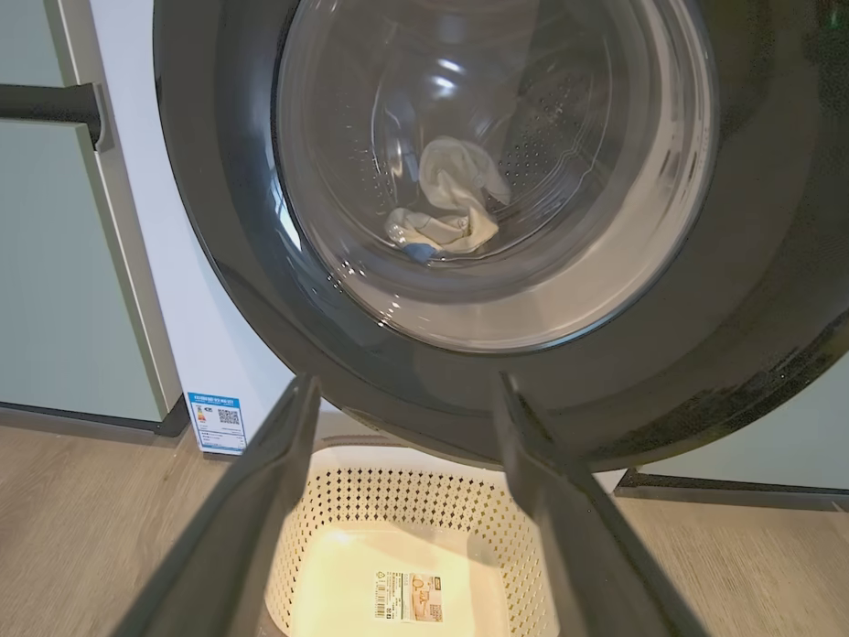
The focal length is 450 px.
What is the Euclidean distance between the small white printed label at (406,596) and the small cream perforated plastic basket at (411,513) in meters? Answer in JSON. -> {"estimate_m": 0.092}
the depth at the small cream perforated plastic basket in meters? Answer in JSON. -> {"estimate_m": 0.571}
